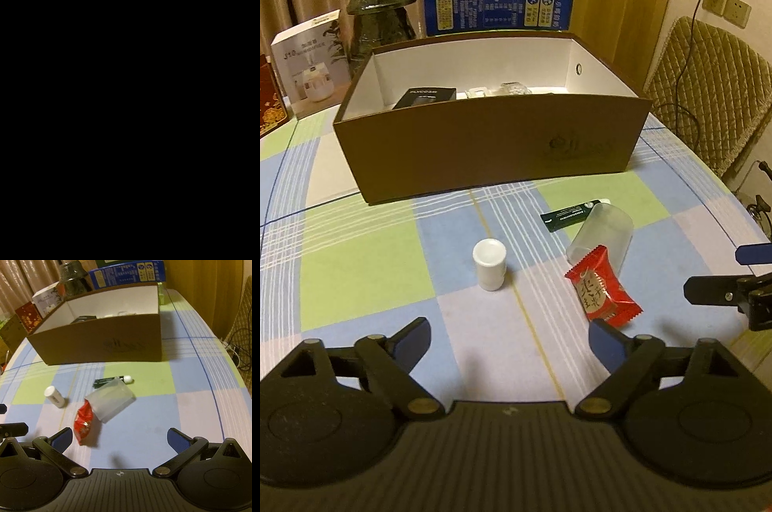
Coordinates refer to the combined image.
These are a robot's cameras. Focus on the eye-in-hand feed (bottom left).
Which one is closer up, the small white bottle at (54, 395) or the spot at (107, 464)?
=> spot at (107, 464)
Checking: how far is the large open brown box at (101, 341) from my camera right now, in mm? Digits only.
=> 298
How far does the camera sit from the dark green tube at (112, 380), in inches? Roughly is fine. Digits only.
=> 11
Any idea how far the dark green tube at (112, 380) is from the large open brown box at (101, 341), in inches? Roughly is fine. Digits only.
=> 4
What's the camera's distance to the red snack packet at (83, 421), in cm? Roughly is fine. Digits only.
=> 22
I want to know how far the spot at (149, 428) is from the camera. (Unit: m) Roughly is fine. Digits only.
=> 0.23
